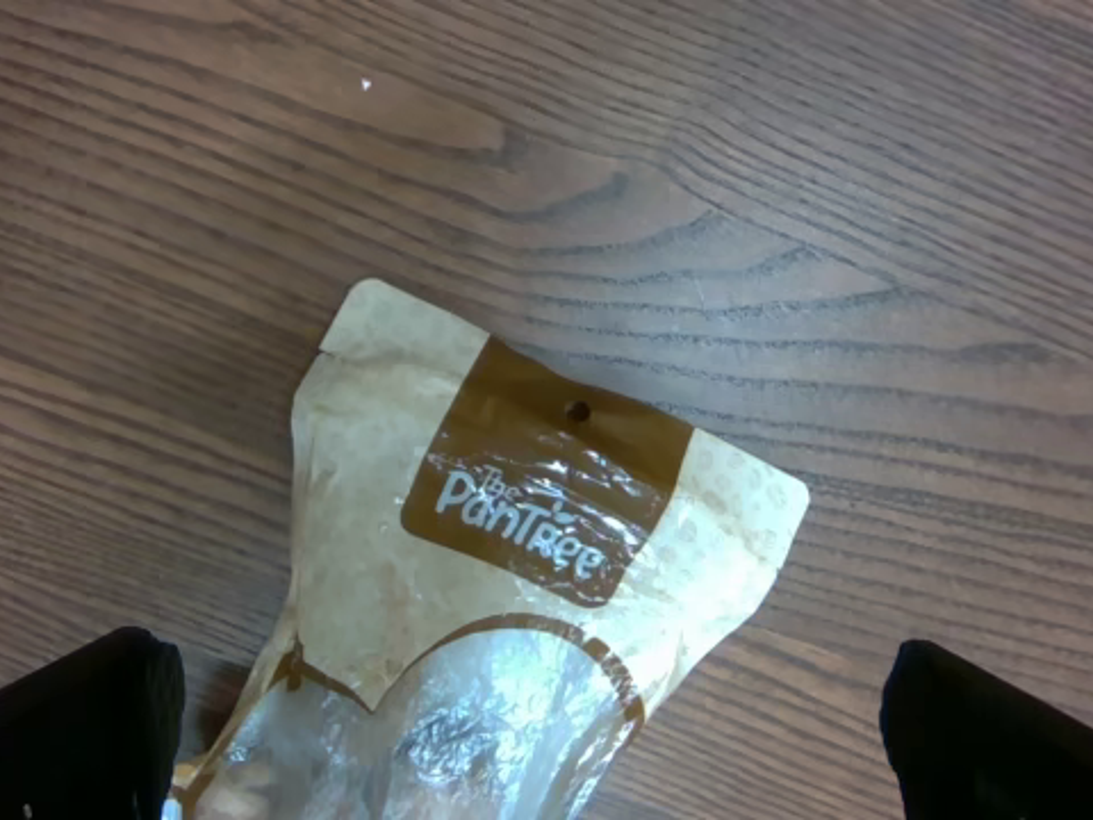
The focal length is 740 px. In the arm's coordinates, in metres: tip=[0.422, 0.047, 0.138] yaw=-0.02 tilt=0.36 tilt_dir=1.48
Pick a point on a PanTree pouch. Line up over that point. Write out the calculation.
PanTree pouch: pixel (540, 536)
Where the gripper would land: (512, 488)
Gap right in the picture ≈ 0.008 m
Gap up in the picture ≈ -0.015 m
Picture right, in the arm's axes = (cos(yaw), sin(yaw)) = (cos(-0.02), sin(-0.02)) = (1.000, -0.020)
Picture up, in the arm's axes = (-sin(yaw), cos(yaw)) = (0.020, 1.000)
Move = gap right * picture right + gap up * picture up = 0.008 * (1.000, -0.020) + (-0.015) * (0.020, 1.000) = (0.008, -0.015) m
New position = tip + move = (0.422, 0.047) + (0.008, -0.015) = (0.430, 0.032) m
Distance to move = sqrt(0.008^2 + (-0.015)^2) = 0.017 m
Lined up already (within 0.02 m)? 0.017 < 0.02, so yes
